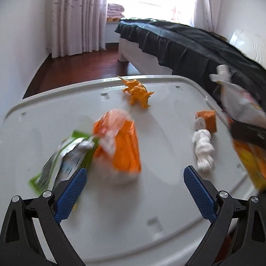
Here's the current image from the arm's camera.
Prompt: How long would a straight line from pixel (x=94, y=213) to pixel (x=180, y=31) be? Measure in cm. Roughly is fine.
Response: Roughly 72cm

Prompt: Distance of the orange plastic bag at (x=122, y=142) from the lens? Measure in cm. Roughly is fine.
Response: Roughly 17cm

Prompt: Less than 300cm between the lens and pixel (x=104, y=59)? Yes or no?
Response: Yes

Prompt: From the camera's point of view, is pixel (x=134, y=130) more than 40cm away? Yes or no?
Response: No

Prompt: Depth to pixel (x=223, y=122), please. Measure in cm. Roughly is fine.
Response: Roughly 29cm

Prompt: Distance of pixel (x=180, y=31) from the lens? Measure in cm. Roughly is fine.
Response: Roughly 44cm

